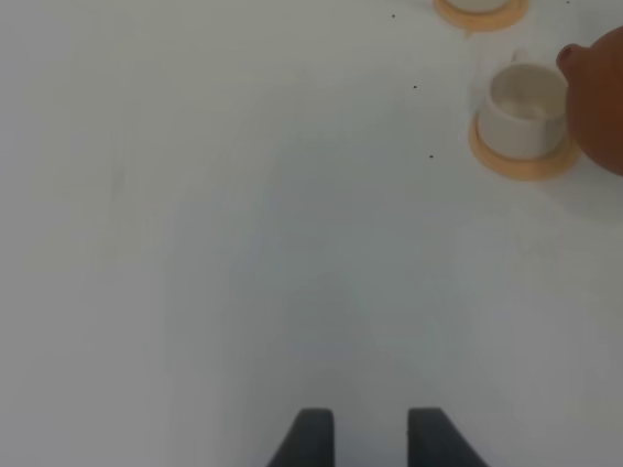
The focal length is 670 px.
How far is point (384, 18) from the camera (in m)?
0.522
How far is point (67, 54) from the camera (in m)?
0.527
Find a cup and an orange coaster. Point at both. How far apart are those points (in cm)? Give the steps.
Cup: at (522, 111), depth: about 44.7 cm
Orange coaster: at (548, 166), depth: about 43.5 cm
Offset in the image plane: about 4.1 cm
Depth offset = 44.7 - 43.5 = 1.2 cm
Total distance = sqrt(offset in the image plane^2 + depth offset^2) = sqrt(4.1^2 + 1.2^2) = 4.3 cm
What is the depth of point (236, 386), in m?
0.389
